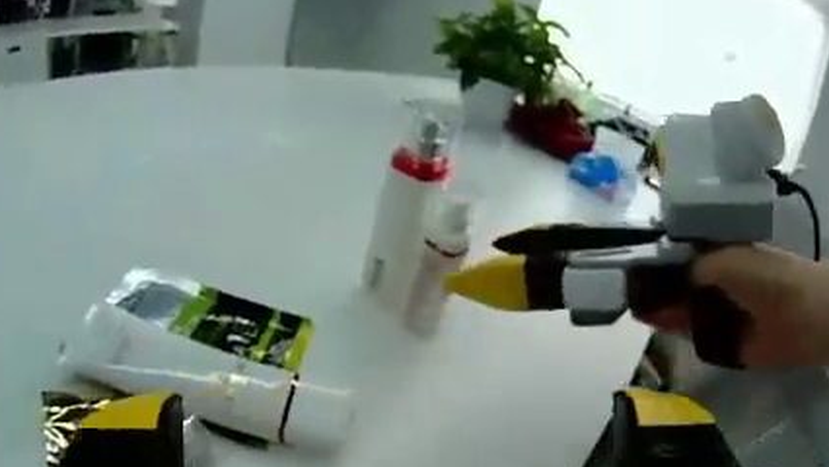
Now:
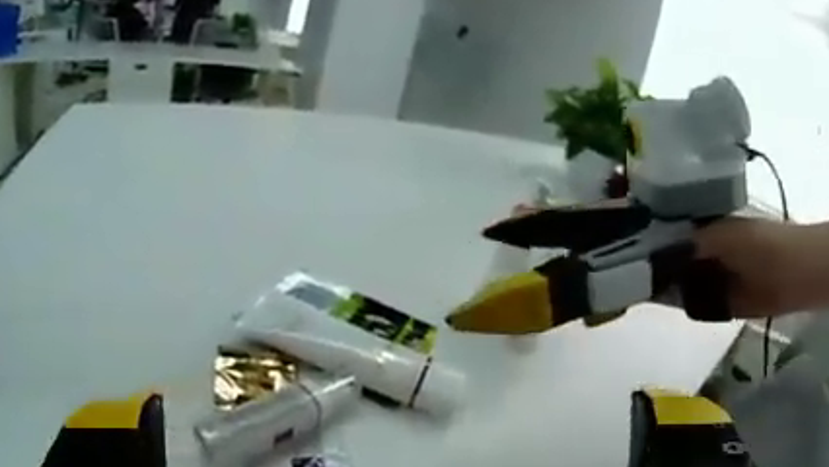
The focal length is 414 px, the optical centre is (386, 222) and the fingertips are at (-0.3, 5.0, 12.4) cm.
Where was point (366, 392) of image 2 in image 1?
[220, 431]
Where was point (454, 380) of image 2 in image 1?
[332, 403]
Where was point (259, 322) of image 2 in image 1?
[82, 353]
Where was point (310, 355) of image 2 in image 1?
[148, 390]
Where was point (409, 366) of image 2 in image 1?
[270, 390]
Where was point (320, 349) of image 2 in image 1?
[156, 382]
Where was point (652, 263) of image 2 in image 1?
[629, 274]
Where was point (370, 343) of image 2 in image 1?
[217, 364]
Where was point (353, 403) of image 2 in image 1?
[205, 451]
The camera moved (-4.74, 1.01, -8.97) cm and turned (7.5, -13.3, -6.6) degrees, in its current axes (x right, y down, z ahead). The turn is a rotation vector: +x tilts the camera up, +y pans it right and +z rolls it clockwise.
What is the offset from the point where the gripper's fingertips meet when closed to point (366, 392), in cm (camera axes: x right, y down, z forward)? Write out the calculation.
Same point in image 1: (220, 431)
Lens distortion: too large to triangulate
Depth: about 30.2 cm
Right of the camera: about -1.5 cm
Down from the camera: about 13.1 cm
From the fingertips = (right, down, depth) - fingertips = (-1.5, 13.1, 30.2) - (-0.3, 5.0, 12.4) = (-1.2, 8.1, 17.8) cm
Between the fingers? no
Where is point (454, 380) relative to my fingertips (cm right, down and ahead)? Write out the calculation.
Same point in image 1: (332, 403)
Lens distortion: small
Corrected for the turn = (332, 403) rotated by (-7.5, 13.3, 6.6) degrees = (403, 467)
Disparity in y = 467 - 380 = 87 px
Pixels from centre = 467 - 222 = 245 px
Depth = (focal length * move down - pixels from centre * move ahead) / disparity = (414 * 1.01 - 245 * (-8.97)) / 87 = (418.14 - (-2197.65)) / 87 = 2615.79 / 87 = 30.1 cm
Right of the camera: about 5.3 cm
Down from the camera: about 12.2 cm
From the fingertips = (right, down, depth) - fingertips = (5.3, 12.2, 30.1) - (-0.3, 5.0, 12.4) = (5.6, 7.2, 17.7) cm
Between the fingers? no
